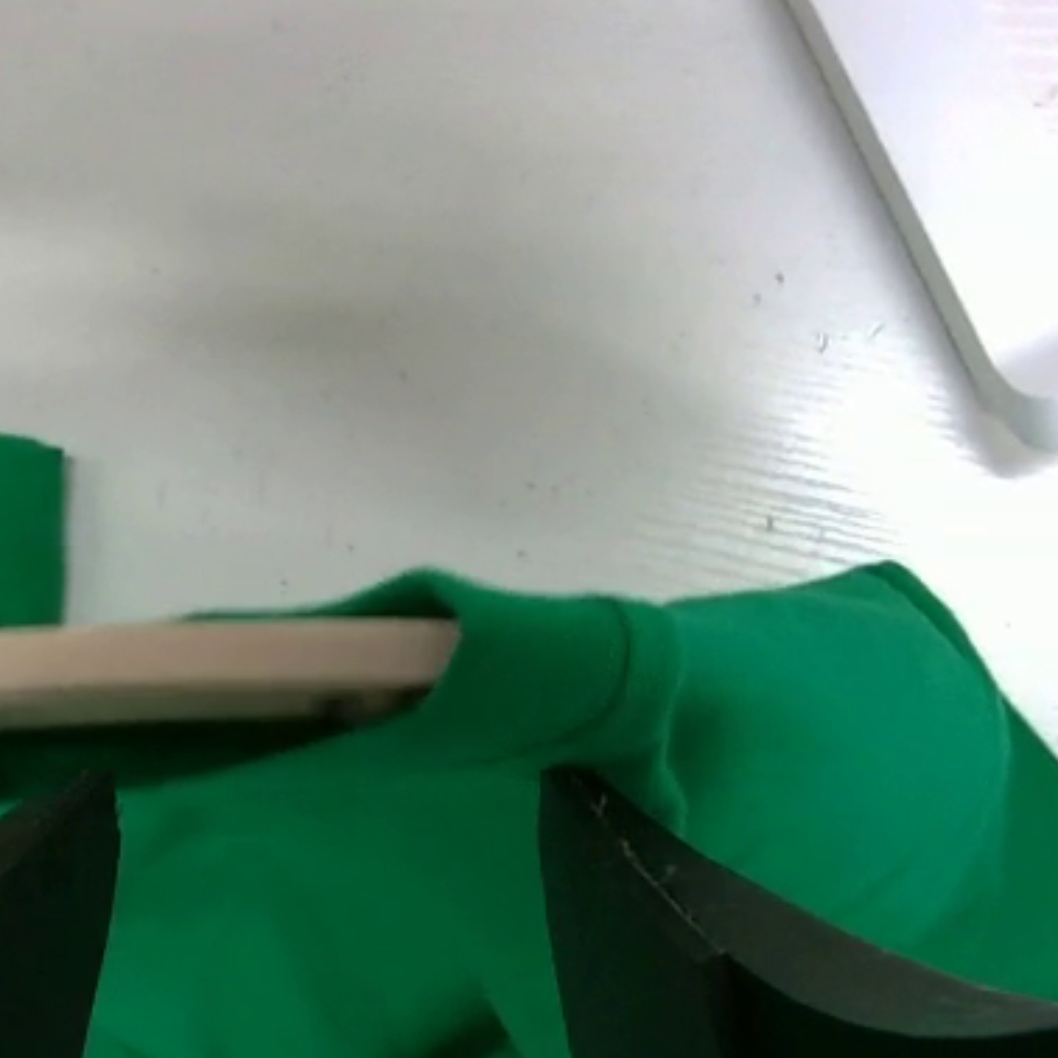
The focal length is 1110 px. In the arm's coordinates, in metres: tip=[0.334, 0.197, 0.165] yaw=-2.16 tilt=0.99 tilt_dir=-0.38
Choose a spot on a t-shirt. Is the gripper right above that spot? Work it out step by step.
T-shirt: at (782, 776)
Where the gripper would land: (510, 759)
Offset right in the picture ~ 0.060 m
Offset up in the picture ~ 0.000 m
Picture right, in the arm's axes = (cos(yaw), sin(yaw)) = (cos(-2.16), sin(-2.16)) = (-0.556, -0.831)
Picture up, in the arm's axes = (-sin(yaw), cos(yaw)) = (0.831, -0.556)
Move = offset right * picture right + offset up * picture up = 0.060 * (-0.556, -0.831) + 0.000 * (0.831, -0.556) = (-0.033, -0.050) m
Target = tip + move = (0.334, 0.197) + (-0.033, -0.050) = (0.301, 0.147) m
Length of the move = sqrt((-0.033)**2 + (-0.050)**2) = 0.060 m
Lined up (within 0.02 m)? 0.060 >= 0.02, so no
